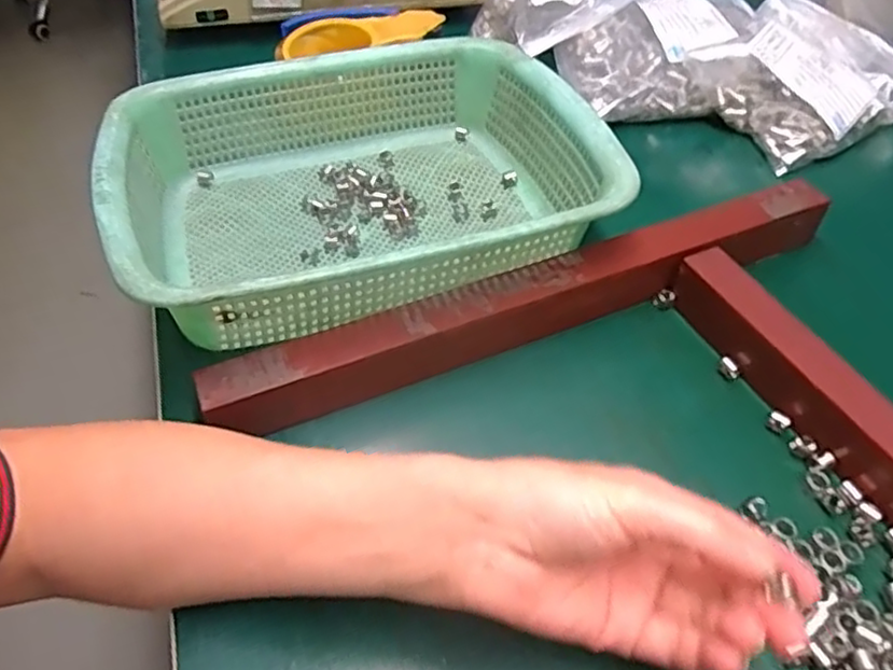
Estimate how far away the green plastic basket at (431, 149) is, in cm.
44.0
